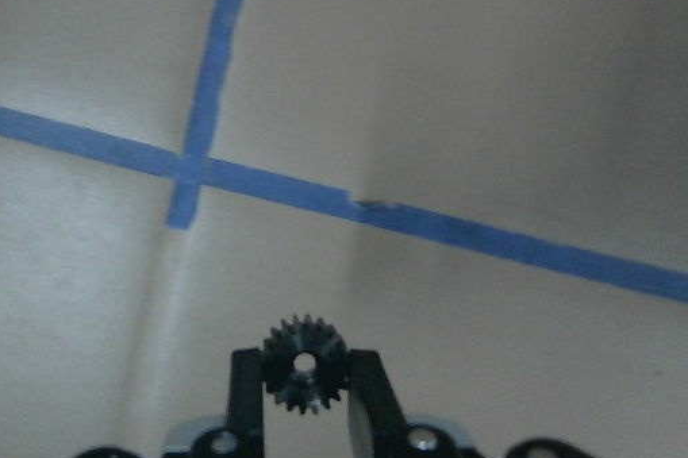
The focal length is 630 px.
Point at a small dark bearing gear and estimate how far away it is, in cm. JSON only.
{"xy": [304, 355], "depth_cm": 15.9}
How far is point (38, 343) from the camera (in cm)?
22.8
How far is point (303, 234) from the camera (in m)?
0.219
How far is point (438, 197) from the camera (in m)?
0.215
